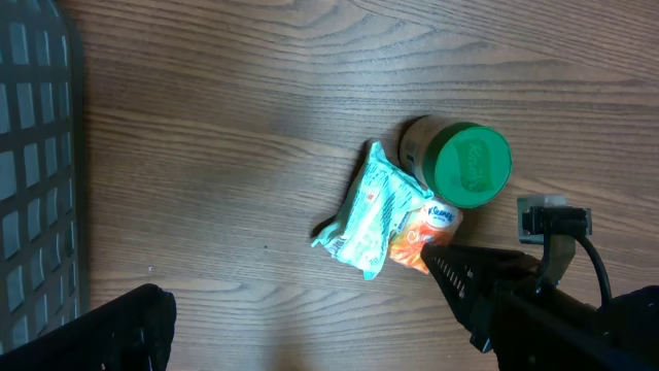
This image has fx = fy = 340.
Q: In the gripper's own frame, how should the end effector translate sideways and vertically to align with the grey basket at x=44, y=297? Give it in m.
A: Left 0.201 m and down 0.101 m.
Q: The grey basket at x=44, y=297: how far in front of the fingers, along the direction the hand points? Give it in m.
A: 0.104 m.
